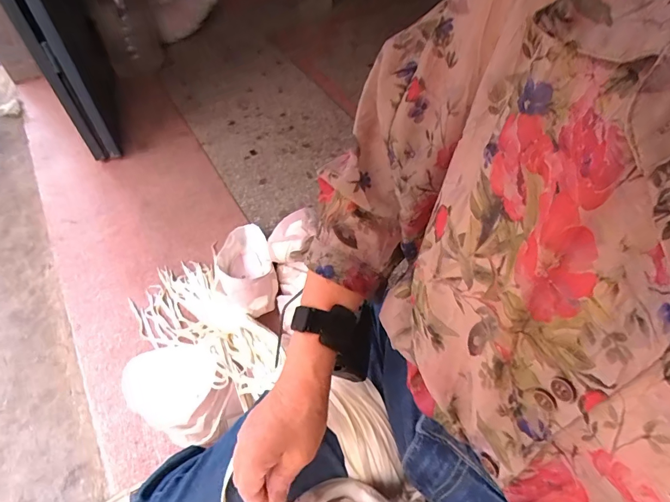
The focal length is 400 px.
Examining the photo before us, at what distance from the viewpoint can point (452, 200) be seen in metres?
0.228

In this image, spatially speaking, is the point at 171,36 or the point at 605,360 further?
the point at 171,36

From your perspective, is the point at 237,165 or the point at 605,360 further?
the point at 237,165

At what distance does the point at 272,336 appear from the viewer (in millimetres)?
848

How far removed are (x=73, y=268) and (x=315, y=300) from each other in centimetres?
102.3

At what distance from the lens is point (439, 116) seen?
10.34 inches

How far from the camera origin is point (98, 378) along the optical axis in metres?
0.909

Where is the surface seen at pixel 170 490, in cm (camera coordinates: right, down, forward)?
(-15.5, 22.7, 37.8)

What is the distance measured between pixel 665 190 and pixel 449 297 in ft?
0.367

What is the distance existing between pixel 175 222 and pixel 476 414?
1151 mm

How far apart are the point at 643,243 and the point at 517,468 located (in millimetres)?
138

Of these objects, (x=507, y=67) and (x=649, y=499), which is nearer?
(x=649, y=499)

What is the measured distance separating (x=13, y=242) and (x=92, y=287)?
1.186 ft

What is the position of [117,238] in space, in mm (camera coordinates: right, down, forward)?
(-632, -37, 1161)

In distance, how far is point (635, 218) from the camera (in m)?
0.155

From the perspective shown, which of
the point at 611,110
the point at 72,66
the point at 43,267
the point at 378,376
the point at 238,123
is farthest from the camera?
the point at 238,123

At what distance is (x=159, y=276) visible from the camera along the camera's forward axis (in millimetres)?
1064

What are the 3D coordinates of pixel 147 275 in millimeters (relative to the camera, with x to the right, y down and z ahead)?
(-503, 65, 1072)

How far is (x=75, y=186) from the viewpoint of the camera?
1.294 m

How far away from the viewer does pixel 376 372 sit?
0.416 metres

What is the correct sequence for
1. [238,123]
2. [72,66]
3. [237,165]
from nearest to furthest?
[72,66] < [237,165] < [238,123]

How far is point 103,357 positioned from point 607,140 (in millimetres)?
1047

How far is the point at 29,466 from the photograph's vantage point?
0.806 meters
